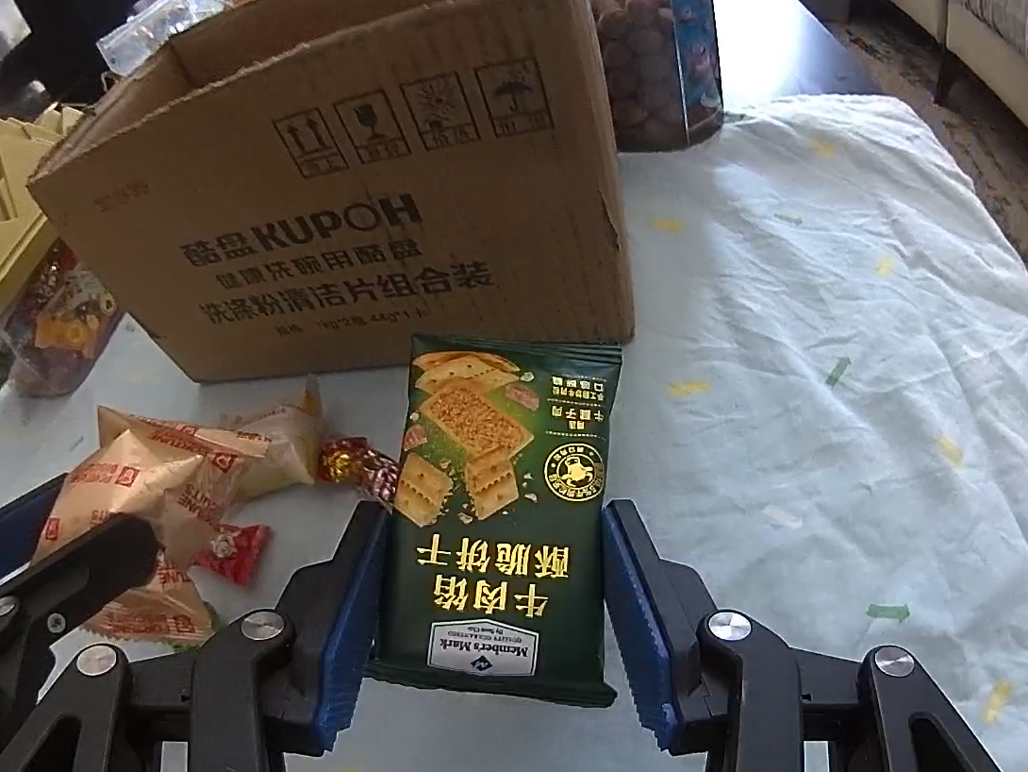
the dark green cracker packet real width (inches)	1.5
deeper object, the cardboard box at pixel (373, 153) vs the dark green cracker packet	cardboard box
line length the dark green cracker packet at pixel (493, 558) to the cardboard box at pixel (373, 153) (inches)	4.8
